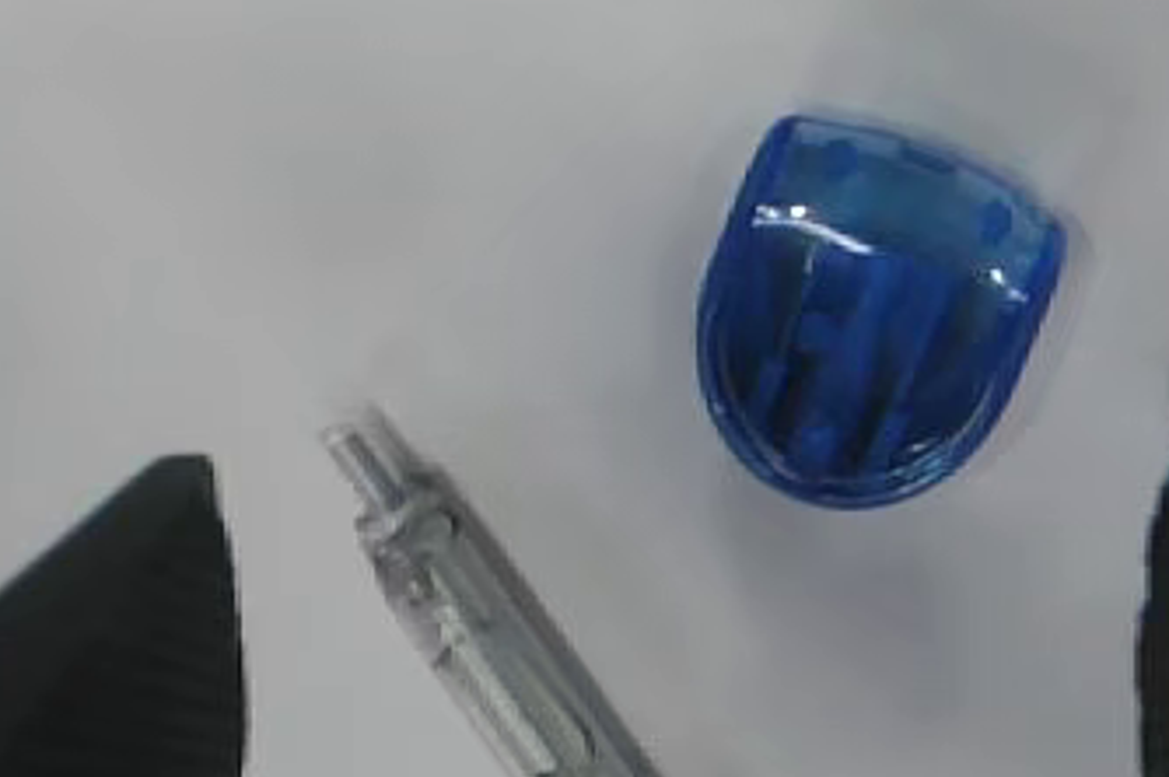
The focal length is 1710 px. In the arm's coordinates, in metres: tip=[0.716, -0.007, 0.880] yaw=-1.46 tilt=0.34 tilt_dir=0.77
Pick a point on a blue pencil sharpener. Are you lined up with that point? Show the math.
Blue pencil sharpener: pixel (880, 281)
Where the gripper would land: (801, 270)
Error right in the image ≈ 0.009 m
Error up in the image ≈ -0.001 m
Image right, in the arm's axes = (cos(yaw), sin(yaw)) = (cos(-1.46), sin(-1.46)) = (0.111, -0.994)
Image up, in the arm's axes = (-sin(yaw), cos(yaw)) = (0.994, 0.111)
Move = error right · image right + error up · image up = 0.009 · (0.111, -0.994) + (-0.001) · (0.994, 0.111) = (0.000, -0.009) m
New position = tip + move = (0.716, -0.007) + (0.000, -0.009) = (0.716, -0.016) m
Distance to move = √(0.000² + (-0.009)²) = 0.009 m
Lined up (within 0.02 m)? 0.009 < 0.02, so yes
